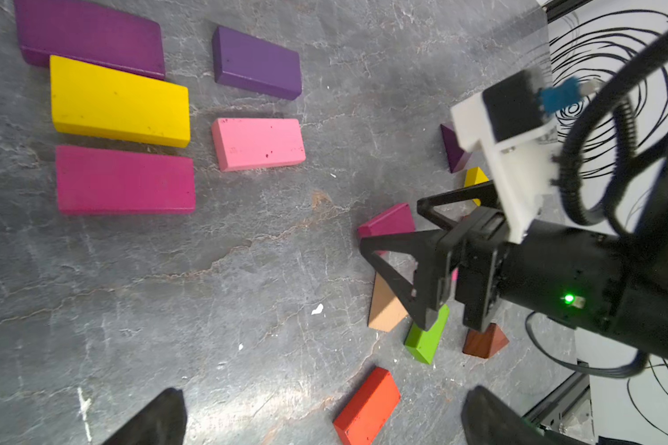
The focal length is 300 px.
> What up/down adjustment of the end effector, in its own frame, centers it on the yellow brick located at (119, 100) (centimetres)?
up 7.5
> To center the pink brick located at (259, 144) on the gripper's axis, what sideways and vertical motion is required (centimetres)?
left 4.1, up 4.7
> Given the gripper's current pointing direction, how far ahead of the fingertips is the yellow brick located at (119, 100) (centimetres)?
10.3
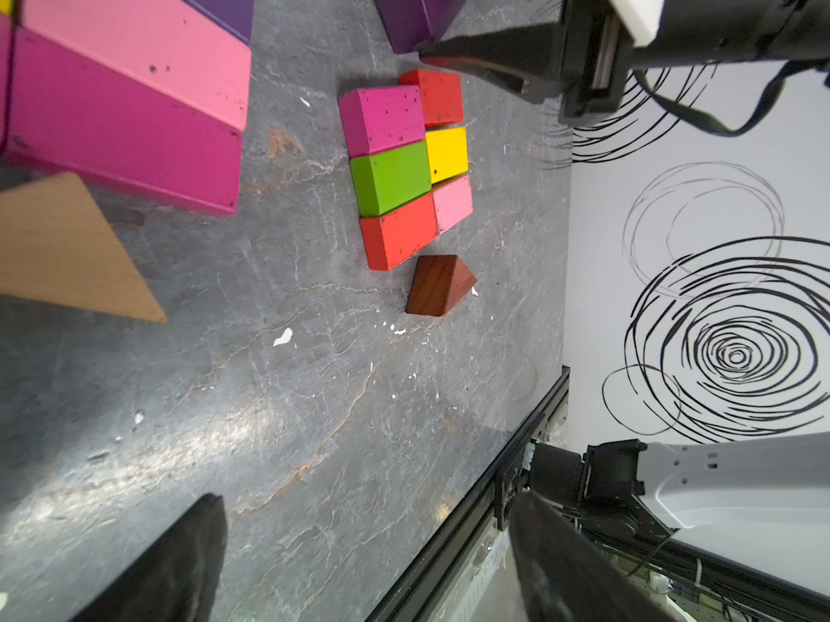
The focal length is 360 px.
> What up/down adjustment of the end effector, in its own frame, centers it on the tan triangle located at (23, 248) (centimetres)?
up 6.3
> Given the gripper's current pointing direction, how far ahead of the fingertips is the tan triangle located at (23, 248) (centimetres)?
1.2
